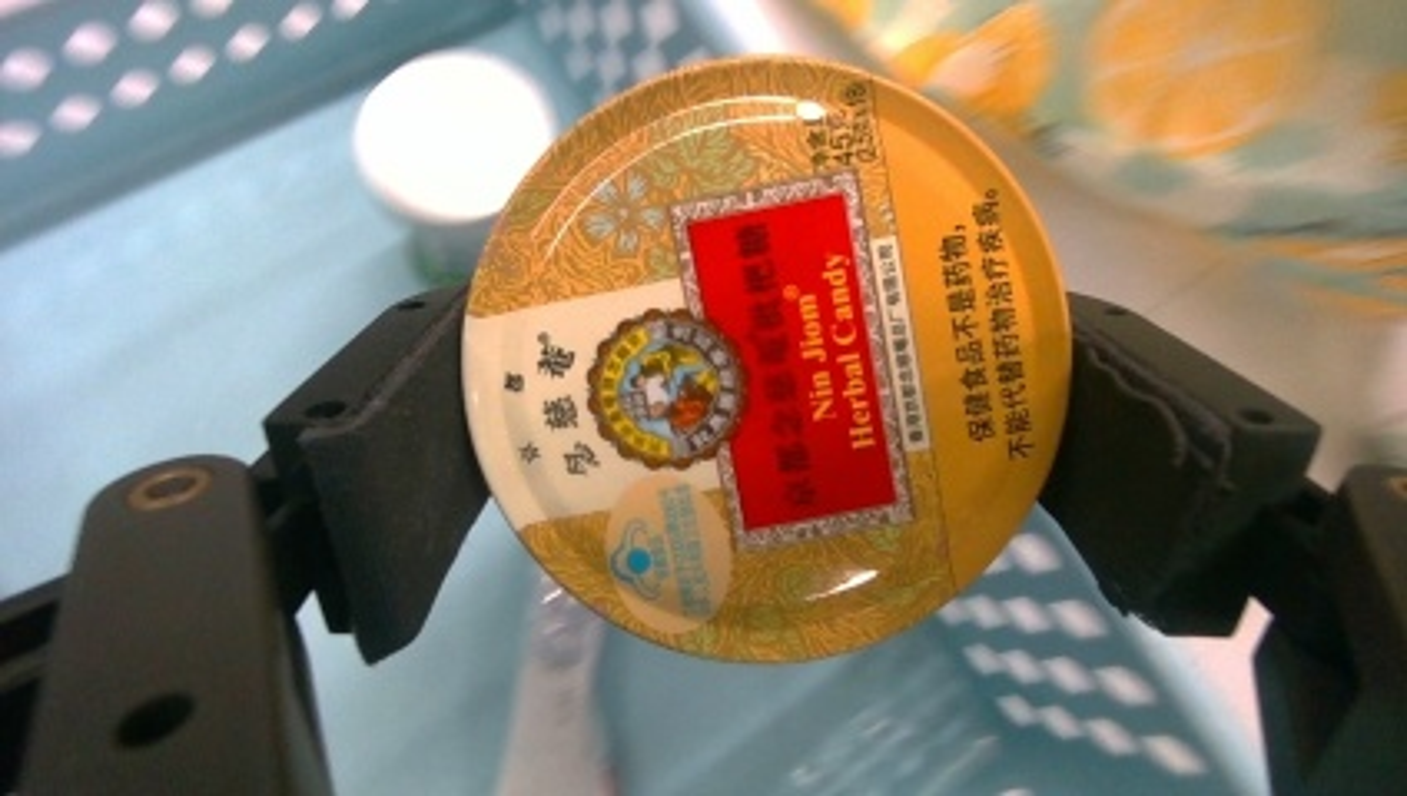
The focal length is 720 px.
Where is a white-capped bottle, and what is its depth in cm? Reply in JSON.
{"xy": [452, 137], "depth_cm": 15.4}
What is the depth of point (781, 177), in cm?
7.7
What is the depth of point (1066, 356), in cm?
8.2
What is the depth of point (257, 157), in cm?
20.2
